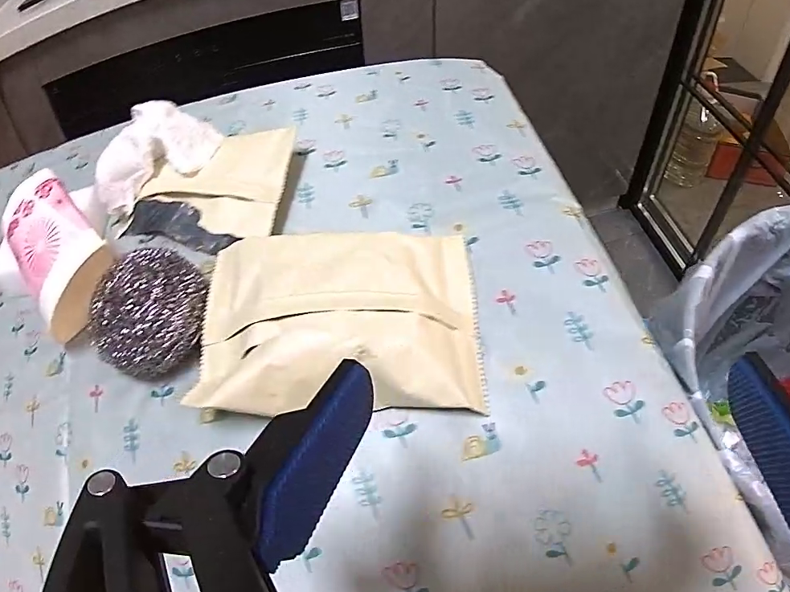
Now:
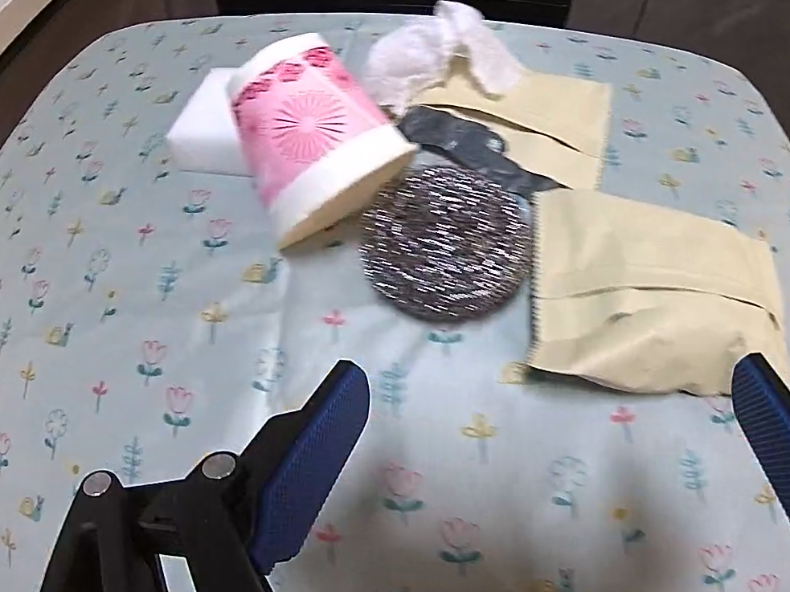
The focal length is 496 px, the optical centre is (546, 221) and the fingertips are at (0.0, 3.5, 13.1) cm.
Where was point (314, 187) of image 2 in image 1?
[49, 295]
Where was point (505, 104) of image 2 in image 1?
[200, 178]
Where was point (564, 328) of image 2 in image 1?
[220, 367]
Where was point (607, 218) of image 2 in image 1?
[260, 259]
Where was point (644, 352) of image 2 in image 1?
[263, 379]
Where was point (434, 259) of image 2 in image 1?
[128, 331]
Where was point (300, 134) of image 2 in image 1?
[37, 255]
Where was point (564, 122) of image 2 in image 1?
[245, 178]
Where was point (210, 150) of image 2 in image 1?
[12, 280]
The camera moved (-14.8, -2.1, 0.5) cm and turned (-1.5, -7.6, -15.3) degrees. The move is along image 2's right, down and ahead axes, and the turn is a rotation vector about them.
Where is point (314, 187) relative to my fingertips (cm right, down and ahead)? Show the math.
Match in image 1: (49, 295)
Lens distortion: too large to triangulate
Depth ≈ 19.3 cm
Right of the camera ≈ -9.8 cm
Down from the camera ≈ -1.4 cm
Offset = (right, down, depth) − fingertips = (-9.8, -1.4, 19.3) − (0.0, 3.5, 13.1) = (-9.8, -4.9, 6.2) cm
Between the fingers? no
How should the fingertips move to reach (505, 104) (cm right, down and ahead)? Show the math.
Match in image 1: (200, 178)
Lens distortion: too large to triangulate
Depth ≈ 28.2 cm
Right of the camera ≈ -2.4 cm
Down from the camera ≈ -6.8 cm
Offset = (right, down, depth) − fingertips = (-2.4, -6.8, 28.2) − (0.0, 3.5, 13.1) = (-2.4, -10.3, 15.1) cm
Between the fingers? no
